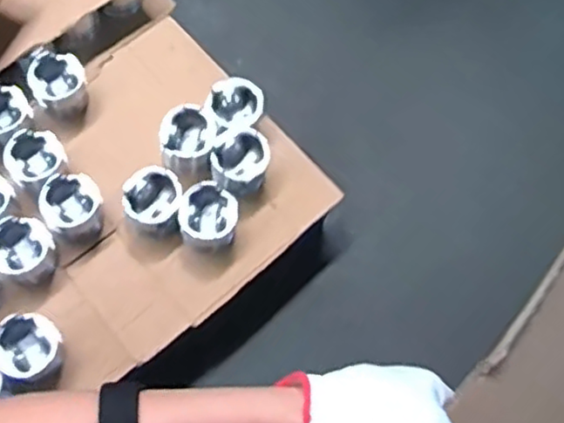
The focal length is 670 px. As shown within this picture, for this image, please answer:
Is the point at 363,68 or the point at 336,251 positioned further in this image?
the point at 363,68

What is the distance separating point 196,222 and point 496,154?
76.3 cm

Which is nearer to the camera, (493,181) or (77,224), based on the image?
(77,224)

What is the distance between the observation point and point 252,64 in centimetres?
179.2

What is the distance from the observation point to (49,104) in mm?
1406

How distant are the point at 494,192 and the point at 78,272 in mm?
921

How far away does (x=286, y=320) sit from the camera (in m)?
1.511

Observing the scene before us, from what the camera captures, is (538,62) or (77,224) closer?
(77,224)

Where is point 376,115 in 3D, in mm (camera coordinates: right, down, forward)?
(231, -243, 1722)

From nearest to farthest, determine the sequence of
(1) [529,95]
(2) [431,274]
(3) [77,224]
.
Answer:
1. (3) [77,224]
2. (2) [431,274]
3. (1) [529,95]

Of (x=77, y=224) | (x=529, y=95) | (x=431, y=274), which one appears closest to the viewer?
(x=77, y=224)

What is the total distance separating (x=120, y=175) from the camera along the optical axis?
1.407 m

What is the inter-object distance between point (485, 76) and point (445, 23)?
19.5cm

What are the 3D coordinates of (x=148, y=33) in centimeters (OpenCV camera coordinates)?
(-30.9, -41.0, 150.8)

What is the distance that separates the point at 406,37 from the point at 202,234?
905 mm

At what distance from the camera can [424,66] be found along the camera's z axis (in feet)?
5.976

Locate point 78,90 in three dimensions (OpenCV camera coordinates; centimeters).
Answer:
(-43.7, -25.9, 138.5)

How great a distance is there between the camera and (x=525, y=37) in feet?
6.038

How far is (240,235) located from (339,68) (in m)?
0.647

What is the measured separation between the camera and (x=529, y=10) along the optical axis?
1.885 meters

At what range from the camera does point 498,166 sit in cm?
161.9

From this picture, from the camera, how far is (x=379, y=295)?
4.817 ft

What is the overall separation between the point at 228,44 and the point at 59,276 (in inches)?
32.35
